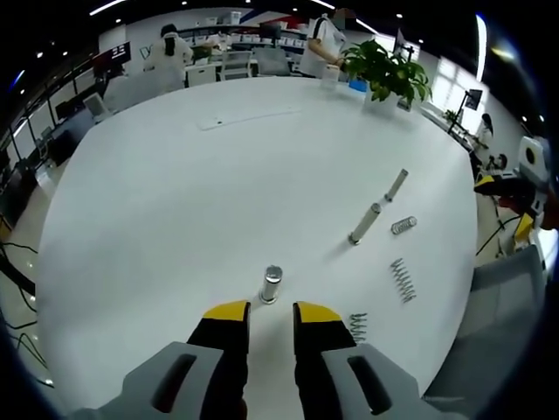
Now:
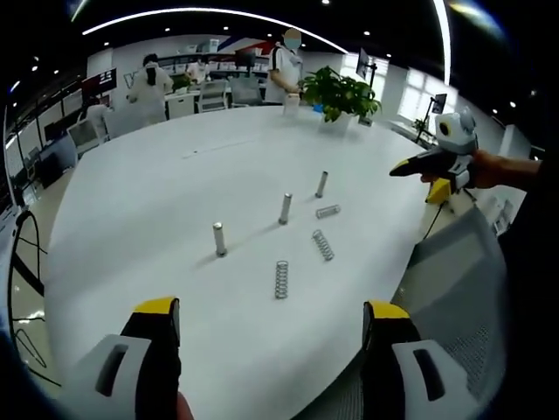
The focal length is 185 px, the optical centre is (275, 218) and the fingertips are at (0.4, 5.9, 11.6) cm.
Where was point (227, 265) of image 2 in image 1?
[279, 313]
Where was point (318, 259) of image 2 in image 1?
[398, 298]
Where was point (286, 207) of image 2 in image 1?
[367, 225]
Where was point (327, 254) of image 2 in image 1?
[407, 291]
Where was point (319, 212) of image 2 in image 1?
[395, 226]
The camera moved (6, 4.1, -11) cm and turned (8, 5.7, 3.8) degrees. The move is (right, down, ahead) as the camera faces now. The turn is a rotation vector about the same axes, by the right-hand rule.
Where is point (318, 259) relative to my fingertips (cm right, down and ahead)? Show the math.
In image 1: (398, 298)
Lens distortion: too large to triangulate
Estimated depth ≈ 26.4 cm
Right of the camera ≈ 6.4 cm
Down from the camera ≈ 6.1 cm
Offset = (right, down, depth) - fingertips = (6.4, 6.1, 26.4) - (0.4, 5.9, 11.6) = (6.0, 0.2, 14.8) cm
Between the fingers? no
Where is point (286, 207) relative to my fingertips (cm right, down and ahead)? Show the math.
In image 1: (367, 225)
Lens distortion: too large to triangulate
Estimated depth ≈ 28.8 cm
Right of the camera = (x - centre x) × depth / focal length = (286 - 275) × 28.8 / 185 = 1.7 cm
Down from the camera = (y - centre y) × depth / focal length = (207 - 218) × 28.8 / 185 = -1.7 cm
Offset = (right, down, depth) - fingertips = (1.7, -1.7, 28.8) - (0.4, 5.9, 11.6) = (1.3, -7.6, 17.2) cm
Between the fingers? no
